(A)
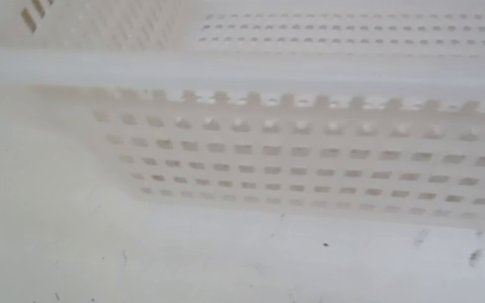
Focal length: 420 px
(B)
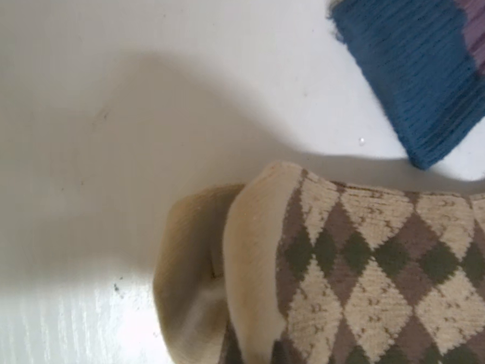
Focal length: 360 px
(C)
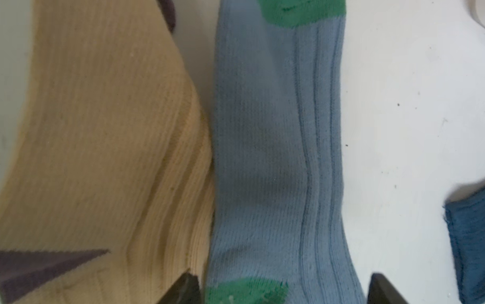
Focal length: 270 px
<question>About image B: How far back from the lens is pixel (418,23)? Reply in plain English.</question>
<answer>It's 5.0 inches away.</answer>
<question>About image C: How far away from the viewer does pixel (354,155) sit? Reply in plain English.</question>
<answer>Roughly 5.8 inches.</answer>
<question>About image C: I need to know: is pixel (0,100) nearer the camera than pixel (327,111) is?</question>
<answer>yes</answer>
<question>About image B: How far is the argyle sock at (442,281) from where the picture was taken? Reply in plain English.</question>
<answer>5.9 inches from the camera.</answer>
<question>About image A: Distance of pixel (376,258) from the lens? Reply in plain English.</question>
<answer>Looks like 7.6 inches.</answer>
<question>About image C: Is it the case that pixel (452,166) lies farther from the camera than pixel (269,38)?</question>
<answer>yes</answer>
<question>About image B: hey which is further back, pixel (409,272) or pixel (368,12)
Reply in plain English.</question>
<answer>Pixel (409,272) sits farther back.</answer>
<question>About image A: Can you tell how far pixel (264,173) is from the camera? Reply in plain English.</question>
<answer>It's 7.3 inches away.</answer>
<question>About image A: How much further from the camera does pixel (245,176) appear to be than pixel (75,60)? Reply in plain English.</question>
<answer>Approximately 2.0 inches.</answer>
